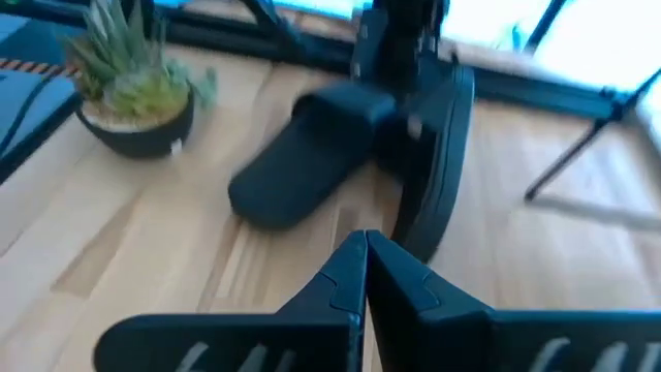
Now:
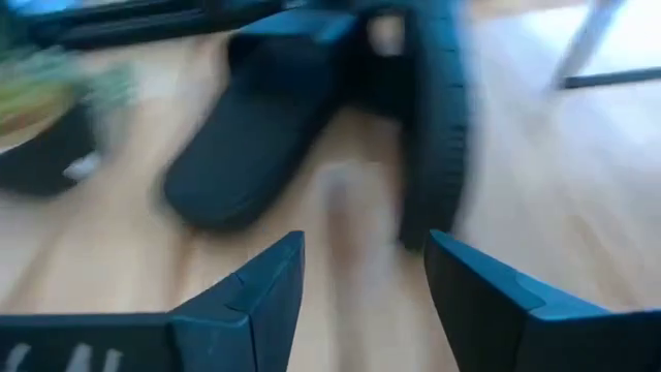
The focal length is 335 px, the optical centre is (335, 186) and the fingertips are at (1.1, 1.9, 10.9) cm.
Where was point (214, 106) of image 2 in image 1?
[276, 136]
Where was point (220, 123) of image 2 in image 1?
[279, 150]
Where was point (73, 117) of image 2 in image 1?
[184, 115]
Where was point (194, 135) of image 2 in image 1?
[260, 154]
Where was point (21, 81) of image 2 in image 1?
[163, 83]
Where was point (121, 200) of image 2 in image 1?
[193, 181]
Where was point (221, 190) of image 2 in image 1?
[273, 201]
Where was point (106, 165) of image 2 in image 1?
[186, 150]
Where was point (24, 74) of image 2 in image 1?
[163, 78]
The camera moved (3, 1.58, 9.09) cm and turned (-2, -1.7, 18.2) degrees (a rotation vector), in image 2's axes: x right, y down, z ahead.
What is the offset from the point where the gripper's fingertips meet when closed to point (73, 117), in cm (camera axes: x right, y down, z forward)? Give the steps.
Same point in image 1: (184, 115)
Lens distortion: small
With the camera's turn undone = (184, 115) rotated by (2, 1.7, -18.2) degrees = (179, 153)
Parallax in x = 179 - 73 = 106 px
Pixels from centre = 179 - 335 = -156 px
Depth = (focal length × move right - pixels from centre × move ahead) / parallax = (335 × 3 - (-156) × 9.09) / 106 = (1005 - (-1418.04)) / 106 = 2423.04 / 106 = 22.9 cm
Right of the camera ≈ -18.2 cm
Down from the camera ≈ -4.8 cm
From the fingertips = (right, down, depth) - fingertips = (-18.2, -4.8, 22.9) - (1.1, 1.9, 10.9) = (-19.3, -6.7, 12.0) cm
Would the fingertips close on that exact spot? no
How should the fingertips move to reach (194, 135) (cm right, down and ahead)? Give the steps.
Same point in image 1: (260, 154)
Lens distortion: small
With the camera's turn undone = (260, 154) rotated by (2, 1.7, -18.2) degrees = (262, 166)
Parallax in x = 262 - 194 = 68 px
Pixels from centre = 262 - 335 = -73 px
Depth = (focal length × move right - pixels from centre × move ahead) / parallax = (335 × 3 - (-73) × 9.09) / 68 = (1005 - (-663.57)) / 68 = 1668.57 / 68 = 24.5 cm
Right of the camera = (x - centre x) × depth / focal length = (194 - 335) × 24.5 / 335 = -10.3 cm
Down from the camera = (y - centre y) × depth / focal length = (135 - 186) × 24.5 / 335 = -3.7 cm
From the fingertips = (right, down, depth) - fingertips = (-10.3, -3.7, 24.5) - (1.1, 1.9, 10.9) = (-11.4, -5.6, 13.6) cm
Would the fingertips close on that exact spot? no
